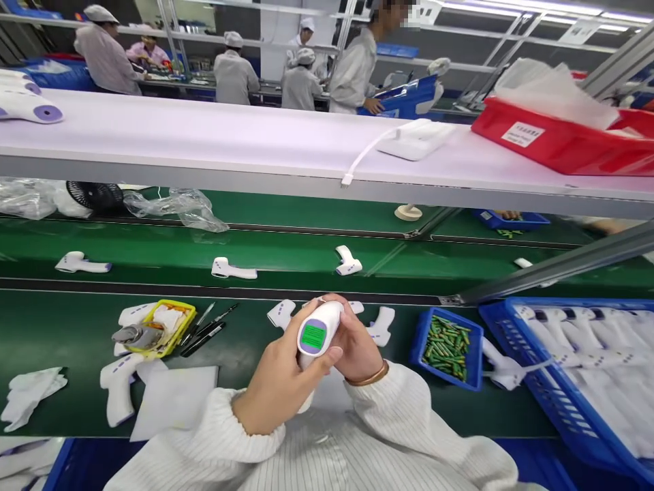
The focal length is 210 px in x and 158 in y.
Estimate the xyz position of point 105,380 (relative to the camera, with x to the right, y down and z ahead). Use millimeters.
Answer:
(-462, 377, 365)

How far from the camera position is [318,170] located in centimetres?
25.6

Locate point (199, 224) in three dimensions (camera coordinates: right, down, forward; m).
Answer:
(-0.472, -0.103, 0.717)

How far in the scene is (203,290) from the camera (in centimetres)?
58.4

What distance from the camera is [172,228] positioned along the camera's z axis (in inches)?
33.71

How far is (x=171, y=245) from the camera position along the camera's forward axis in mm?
743

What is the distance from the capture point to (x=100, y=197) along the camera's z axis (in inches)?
24.99

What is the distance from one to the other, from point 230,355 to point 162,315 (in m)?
0.210

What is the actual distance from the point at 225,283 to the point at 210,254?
0.212 m

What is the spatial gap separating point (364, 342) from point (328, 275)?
440 millimetres

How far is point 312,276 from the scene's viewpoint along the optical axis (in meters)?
0.684

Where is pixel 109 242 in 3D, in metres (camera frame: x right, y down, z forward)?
(-0.850, -0.016, 0.693)

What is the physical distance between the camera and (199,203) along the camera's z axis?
77.9cm

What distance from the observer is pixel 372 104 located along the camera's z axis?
5.261 ft

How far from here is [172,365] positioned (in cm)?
43.9

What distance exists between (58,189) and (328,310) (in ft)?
3.530
